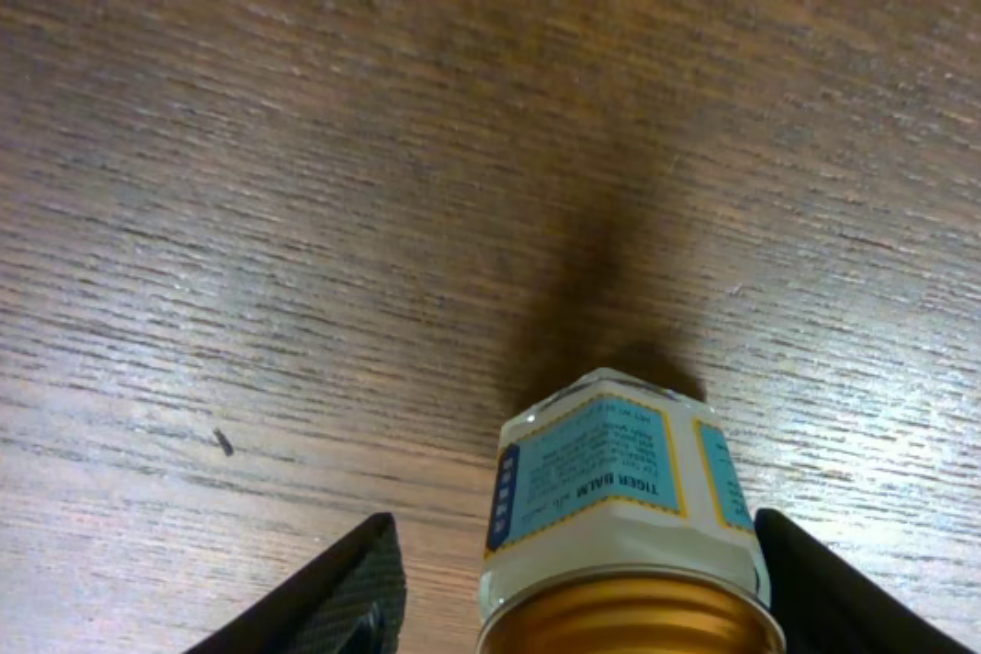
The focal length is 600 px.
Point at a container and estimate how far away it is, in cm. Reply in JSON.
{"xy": [625, 568], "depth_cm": 6.9}
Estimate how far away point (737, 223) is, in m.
0.090
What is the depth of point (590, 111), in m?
0.081
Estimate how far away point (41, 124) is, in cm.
8.2
